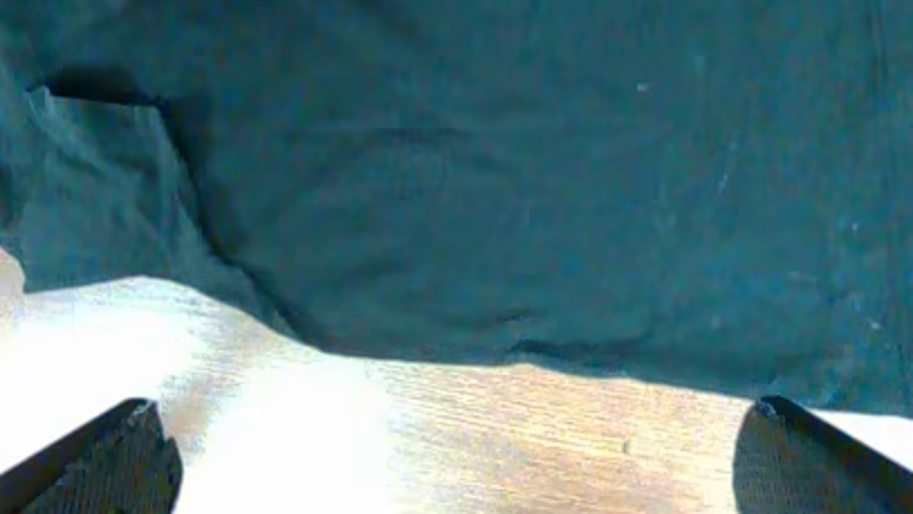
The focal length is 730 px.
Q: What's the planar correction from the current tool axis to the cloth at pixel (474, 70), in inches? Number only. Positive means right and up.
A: 0.4, -1.1
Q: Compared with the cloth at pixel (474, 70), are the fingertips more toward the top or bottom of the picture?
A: bottom
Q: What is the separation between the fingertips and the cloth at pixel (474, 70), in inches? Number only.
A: 10.3
